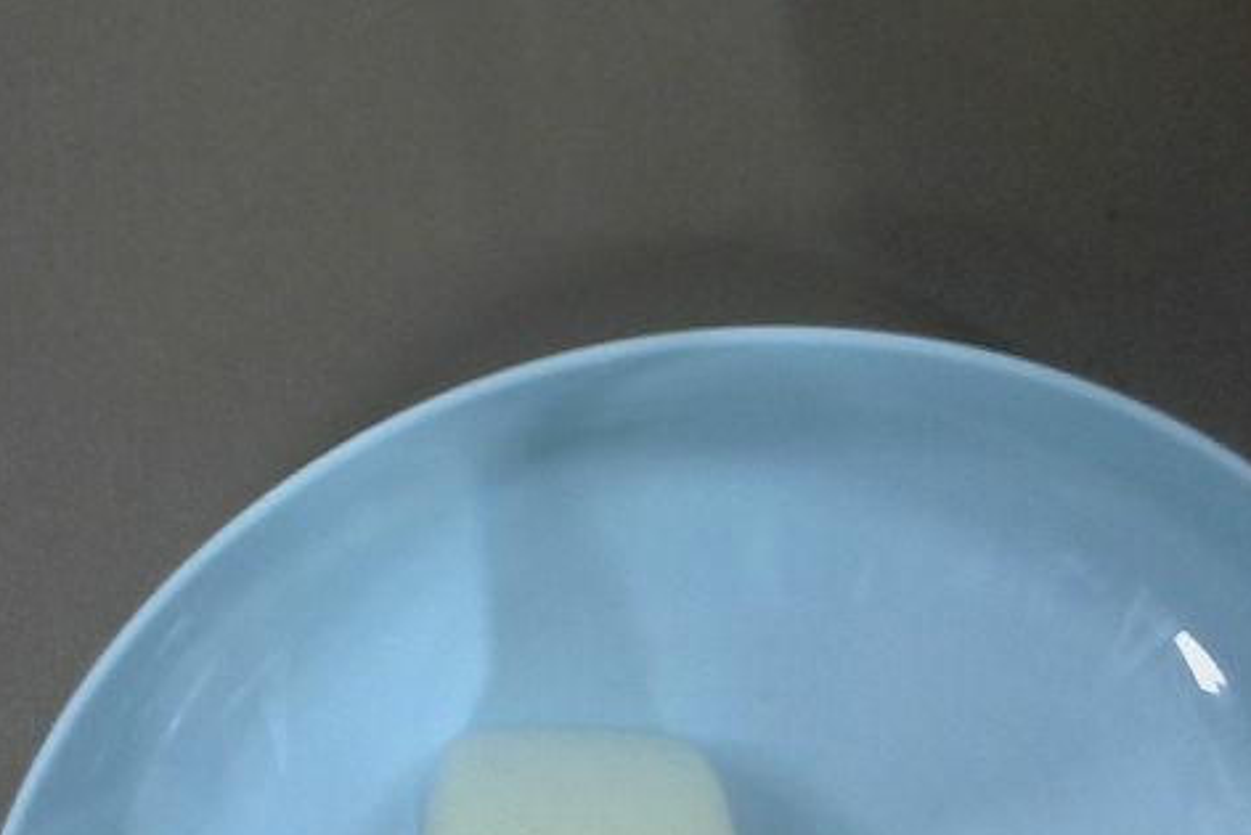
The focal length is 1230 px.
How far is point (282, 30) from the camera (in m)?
0.15
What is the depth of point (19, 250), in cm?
15.3
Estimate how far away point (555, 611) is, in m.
0.15
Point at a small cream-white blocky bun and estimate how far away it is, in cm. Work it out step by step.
Position in the image: (584, 825)
Endpoints: (425, 819), (727, 819)
Apparent size = 727 − 425 = 302 px
Physical size ≈ 3.3 cm
Depth = focal length × physical size / apparent size = 1230 × 3.3 / 302 = 13.4 cm
